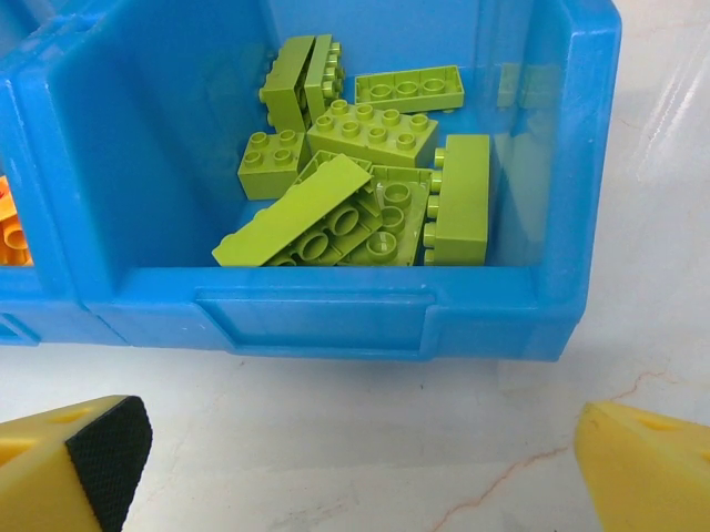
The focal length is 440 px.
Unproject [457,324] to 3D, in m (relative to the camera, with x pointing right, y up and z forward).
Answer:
(0.031, -0.017, 0.127)

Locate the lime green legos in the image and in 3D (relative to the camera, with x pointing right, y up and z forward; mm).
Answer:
[355, 188], at (1, 29, 166)

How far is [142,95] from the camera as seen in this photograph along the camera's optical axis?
0.151m

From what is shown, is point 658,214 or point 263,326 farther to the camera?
point 658,214

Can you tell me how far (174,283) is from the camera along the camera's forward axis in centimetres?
13.9

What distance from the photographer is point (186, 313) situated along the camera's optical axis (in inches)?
5.43

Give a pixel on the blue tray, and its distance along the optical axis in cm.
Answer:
(321,316), 13.5 cm

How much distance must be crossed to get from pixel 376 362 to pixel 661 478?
11.1cm

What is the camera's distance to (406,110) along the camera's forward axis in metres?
0.262

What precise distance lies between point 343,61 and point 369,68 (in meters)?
0.019

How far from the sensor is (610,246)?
0.627 ft

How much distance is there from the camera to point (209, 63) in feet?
0.648

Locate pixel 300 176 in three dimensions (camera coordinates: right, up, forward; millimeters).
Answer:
(-26, 45, 218)

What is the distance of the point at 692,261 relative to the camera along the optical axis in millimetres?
181

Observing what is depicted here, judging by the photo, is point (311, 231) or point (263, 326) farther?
point (311, 231)

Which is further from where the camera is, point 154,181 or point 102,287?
point 154,181

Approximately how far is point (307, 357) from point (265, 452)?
0.125 feet

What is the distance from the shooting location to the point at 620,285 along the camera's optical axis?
0.179 metres

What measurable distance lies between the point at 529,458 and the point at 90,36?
0.633ft
